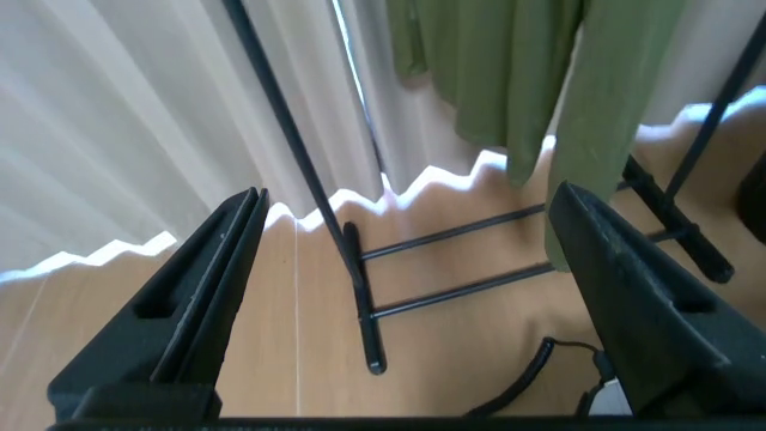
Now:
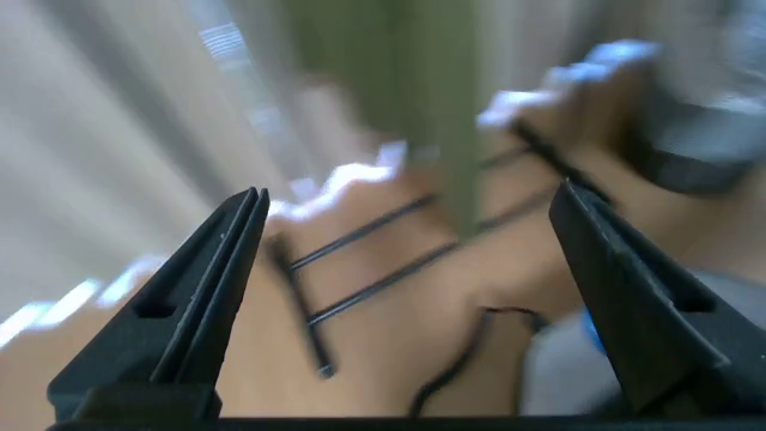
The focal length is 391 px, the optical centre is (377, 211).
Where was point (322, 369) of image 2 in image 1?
[374, 364]
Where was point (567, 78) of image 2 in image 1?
[690, 115]
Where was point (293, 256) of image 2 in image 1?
[366, 247]
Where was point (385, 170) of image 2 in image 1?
[471, 180]
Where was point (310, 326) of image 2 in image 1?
[371, 319]
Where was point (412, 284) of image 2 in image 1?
[478, 300]
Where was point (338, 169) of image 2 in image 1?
[424, 171]
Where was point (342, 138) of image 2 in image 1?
[437, 142]
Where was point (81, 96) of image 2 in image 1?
[211, 66]
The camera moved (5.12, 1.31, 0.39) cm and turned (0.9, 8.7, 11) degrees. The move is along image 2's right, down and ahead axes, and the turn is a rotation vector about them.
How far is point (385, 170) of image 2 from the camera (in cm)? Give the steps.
Same point in image 1: (471, 180)
Lens distortion: small
With the camera's turn undone = (471, 180) rotated by (-0.9, -8.7, -11) degrees = (403, 175)
Parallax in x = 403 − 385 = 18 px
Pixels from centre = 403 − 377 = 26 px
Depth = (focal length × move right − pixels from centre × move ahead) / parallax = (391 × 5.12 − 26 × 0.39) / 18 = (2001.92 − 10.14) / 18 = 1991.78 / 18 = 110.7 cm
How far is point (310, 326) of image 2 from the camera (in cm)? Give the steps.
Same point in image 1: (371, 319)
Lens distortion: small
With the camera's turn undone = (371, 319) rotated by (-0.9, -8.7, -11) degrees = (333, 332)
Parallax in x = 333 − 310 = 23 px
Pixels from centre = 333 − 377 = -44 px
Depth = (focal length × move right − pixels from centre × move ahead) / parallax = (391 × 5.12 − (-44) × 0.39) / 23 = (2001.92 − (-17.16)) / 23 = 2019.08 / 23 = 87.8 cm
